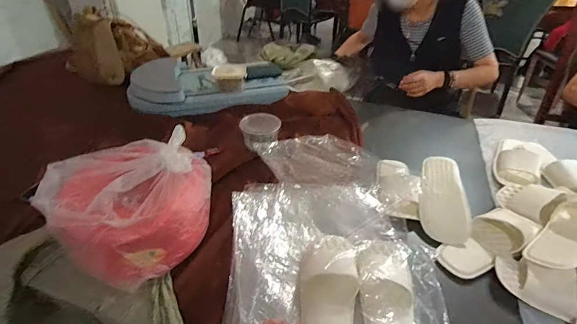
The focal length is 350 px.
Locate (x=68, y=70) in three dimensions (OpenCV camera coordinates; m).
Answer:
(-0.794, -0.331, 1.268)

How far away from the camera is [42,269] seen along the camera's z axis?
65.5 centimetres

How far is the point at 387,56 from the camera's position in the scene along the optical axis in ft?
4.725

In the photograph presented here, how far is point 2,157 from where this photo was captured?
1.128 m

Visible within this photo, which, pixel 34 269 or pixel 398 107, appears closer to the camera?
pixel 34 269

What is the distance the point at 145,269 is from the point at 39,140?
34.18 inches

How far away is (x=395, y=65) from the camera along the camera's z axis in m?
1.439

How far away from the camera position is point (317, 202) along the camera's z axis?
0.786 m

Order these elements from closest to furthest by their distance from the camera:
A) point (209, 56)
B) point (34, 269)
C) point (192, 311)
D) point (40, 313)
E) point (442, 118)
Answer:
point (192, 311) < point (34, 269) < point (40, 313) < point (442, 118) < point (209, 56)

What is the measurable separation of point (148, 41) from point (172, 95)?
374mm

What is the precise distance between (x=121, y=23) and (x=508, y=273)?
129.0 centimetres

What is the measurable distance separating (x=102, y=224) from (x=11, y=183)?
2.966 feet

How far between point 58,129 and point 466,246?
4.288ft

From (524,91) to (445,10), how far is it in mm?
1589

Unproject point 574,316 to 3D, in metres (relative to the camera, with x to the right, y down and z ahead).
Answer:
(0.468, 0.254, 0.576)

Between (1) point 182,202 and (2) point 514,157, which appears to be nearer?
(1) point 182,202

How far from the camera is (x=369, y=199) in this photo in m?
0.776

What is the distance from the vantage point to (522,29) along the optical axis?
1.958 m

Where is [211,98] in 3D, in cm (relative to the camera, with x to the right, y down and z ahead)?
(-25.0, -20.7, 114.8)

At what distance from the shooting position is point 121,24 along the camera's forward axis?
1.178 metres

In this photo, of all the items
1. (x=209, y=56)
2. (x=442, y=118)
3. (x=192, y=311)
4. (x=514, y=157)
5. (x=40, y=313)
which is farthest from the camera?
(x=209, y=56)

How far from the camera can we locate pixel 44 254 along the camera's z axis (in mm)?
662

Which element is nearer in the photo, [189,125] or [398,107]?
[189,125]
